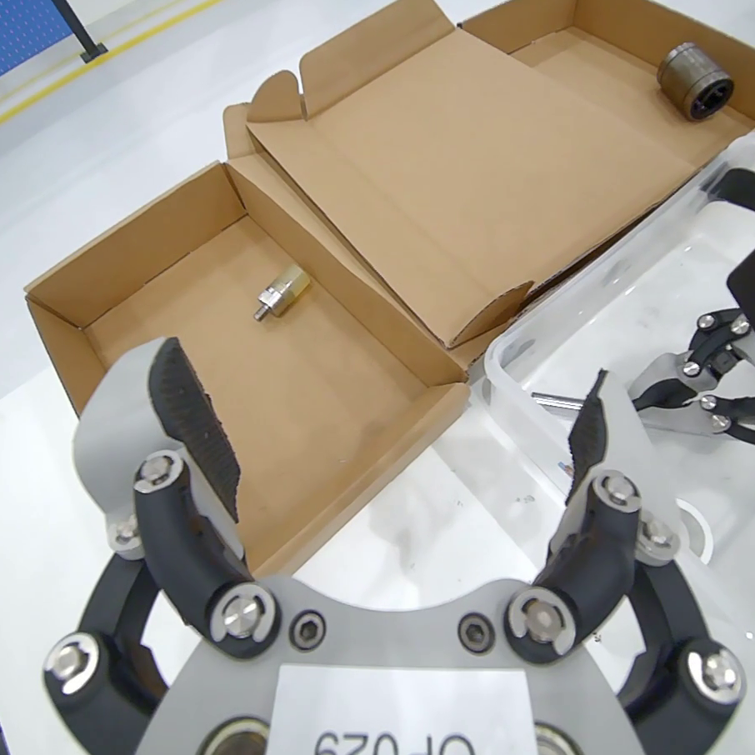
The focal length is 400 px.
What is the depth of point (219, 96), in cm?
170.7
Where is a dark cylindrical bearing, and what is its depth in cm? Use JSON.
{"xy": [696, 82], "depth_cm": 39.6}
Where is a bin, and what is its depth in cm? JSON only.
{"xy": [517, 340], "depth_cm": 24.3}
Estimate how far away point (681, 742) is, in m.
0.054
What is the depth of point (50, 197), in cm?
155.4
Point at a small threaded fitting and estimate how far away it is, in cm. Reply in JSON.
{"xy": [282, 293], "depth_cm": 35.2}
